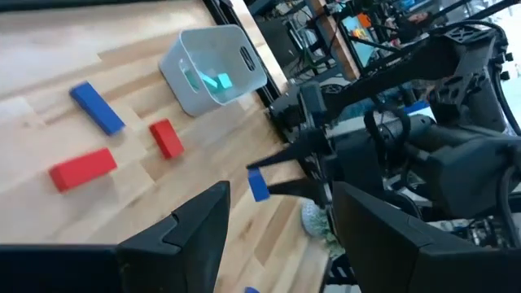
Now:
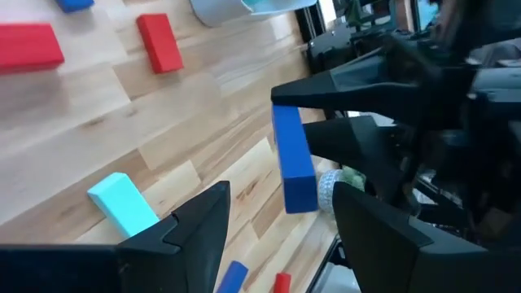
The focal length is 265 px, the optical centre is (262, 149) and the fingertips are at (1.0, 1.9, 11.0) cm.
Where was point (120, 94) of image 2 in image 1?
[147, 178]
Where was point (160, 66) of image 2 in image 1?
[169, 153]
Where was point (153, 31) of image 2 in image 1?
[161, 131]
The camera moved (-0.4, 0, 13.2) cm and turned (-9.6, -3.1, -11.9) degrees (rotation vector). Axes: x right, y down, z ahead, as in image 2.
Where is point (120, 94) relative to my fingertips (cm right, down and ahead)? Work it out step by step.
Match in image 1: (147, 178)
Lens distortion: small
Without the rotation = (147, 178) rotated by (9.6, 3.1, 11.9) degrees = (164, 111)
Shift in x = 164 − 120 = 44 px
Pixels from centre = 164 − 262 = -98 px
Depth = (focal length × move right − pixels from centre × move ahead) / shift = (265 × (-0.4) − (-98) × 13.2) / 44 = (-106 − (-1293.6)) / 44 = 1187.6 / 44 = 27.0 cm
Right of the camera = (x − centre x) × depth / focal length = (120 − 262) × 27.0 / 265 = -14.5 cm
Down from the camera = (y − centre y) × depth / focal length = (94 − 149) × 27.0 / 265 = -5.6 cm
Offset = (right, down, depth) − fingertips = (-14.5, -5.6, 27.0) − (1.0, 1.9, 11.0) = (-15.5, -7.5, 16.0) cm
Between the fingers? no
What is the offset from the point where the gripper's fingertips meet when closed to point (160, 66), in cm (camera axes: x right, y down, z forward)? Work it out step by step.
Match in image 1: (169, 153)
Lens distortion: small
Without the rotation = (169, 153) rotated by (9.6, 3.1, 11.9) degrees = (189, 91)
Shift in x = 189 − 160 = 29 px
Pixels from centre = 189 − 262 = -73 px
Depth = (focal length × move right − pixels from centre × move ahead) / shift = (265 × (-0.4) − (-73) × 13.2) / 29 = (-106 − (-963.6)) / 29 = 857.6 / 29 = 29.6 cm
Right of the camera = (x − centre x) × depth / focal length = (160 − 262) × 29.6 / 265 = -11.4 cm
Down from the camera = (y − centre y) × depth / focal length = (66 − 149) × 29.6 / 265 = -9.3 cm
Offset = (right, down, depth) − fingertips = (-11.4, -9.3, 29.6) − (1.0, 1.9, 11.0) = (-12.4, -11.2, 18.6) cm
Between the fingers? no
